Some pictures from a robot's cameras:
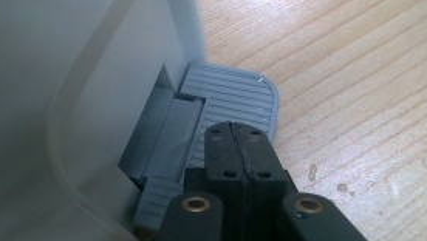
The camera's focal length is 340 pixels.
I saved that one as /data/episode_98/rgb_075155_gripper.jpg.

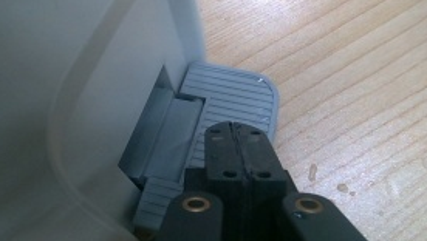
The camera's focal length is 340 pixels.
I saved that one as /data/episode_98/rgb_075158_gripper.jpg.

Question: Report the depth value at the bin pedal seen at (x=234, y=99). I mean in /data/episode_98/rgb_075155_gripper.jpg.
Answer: 13.0 cm

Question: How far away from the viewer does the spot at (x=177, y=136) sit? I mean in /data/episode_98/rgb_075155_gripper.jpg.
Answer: 12.0 cm

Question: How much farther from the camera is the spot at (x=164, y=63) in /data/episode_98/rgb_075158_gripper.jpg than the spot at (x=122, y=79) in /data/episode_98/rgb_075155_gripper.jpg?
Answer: 2.6 cm

